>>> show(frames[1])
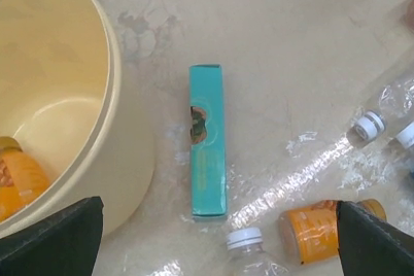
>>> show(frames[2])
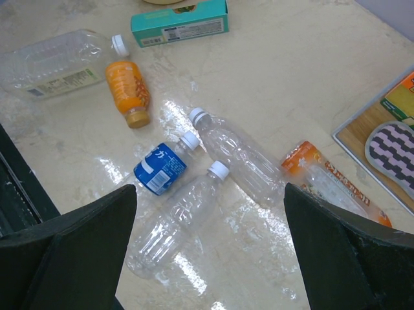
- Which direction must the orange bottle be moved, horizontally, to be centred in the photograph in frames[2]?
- right
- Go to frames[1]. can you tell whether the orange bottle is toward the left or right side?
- left
